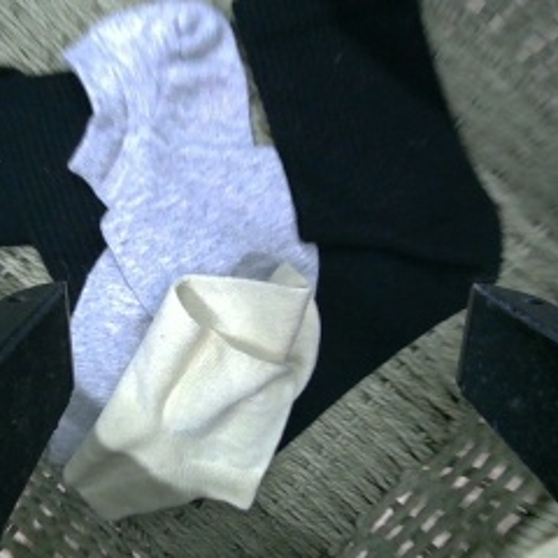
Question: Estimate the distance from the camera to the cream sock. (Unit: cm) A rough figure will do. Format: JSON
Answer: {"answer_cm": 17}

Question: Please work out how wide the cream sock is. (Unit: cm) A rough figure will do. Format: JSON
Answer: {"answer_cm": 6}

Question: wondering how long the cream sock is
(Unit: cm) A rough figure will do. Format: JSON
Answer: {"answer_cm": 11}

